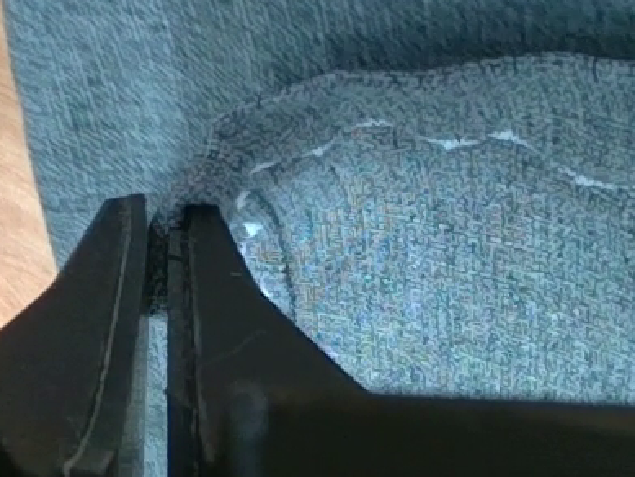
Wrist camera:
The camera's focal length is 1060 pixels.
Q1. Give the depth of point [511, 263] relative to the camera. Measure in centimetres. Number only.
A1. 16.6

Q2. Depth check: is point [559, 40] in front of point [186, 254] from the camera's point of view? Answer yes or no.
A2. no

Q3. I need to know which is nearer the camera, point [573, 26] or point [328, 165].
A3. point [573, 26]

